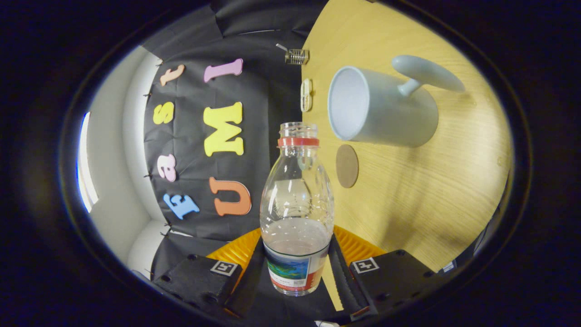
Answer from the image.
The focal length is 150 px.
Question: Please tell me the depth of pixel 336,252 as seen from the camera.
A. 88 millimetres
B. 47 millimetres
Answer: A

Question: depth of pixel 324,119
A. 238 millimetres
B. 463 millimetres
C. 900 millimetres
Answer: B

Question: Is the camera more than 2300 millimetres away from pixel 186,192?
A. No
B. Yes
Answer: A

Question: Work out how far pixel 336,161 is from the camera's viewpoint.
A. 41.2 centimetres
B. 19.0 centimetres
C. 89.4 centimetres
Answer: A

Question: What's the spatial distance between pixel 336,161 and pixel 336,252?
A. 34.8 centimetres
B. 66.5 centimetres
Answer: A

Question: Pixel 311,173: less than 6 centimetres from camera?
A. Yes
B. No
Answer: B

